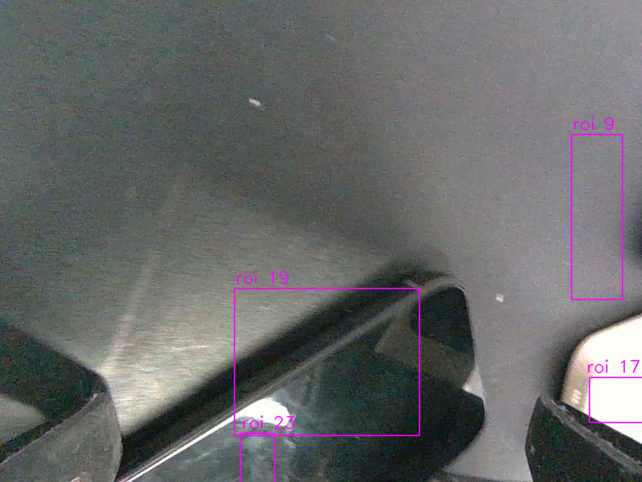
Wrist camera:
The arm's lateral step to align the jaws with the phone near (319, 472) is 0.1 centimeters to the left.
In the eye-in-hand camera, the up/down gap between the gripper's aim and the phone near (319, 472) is 3.5 centimeters down.
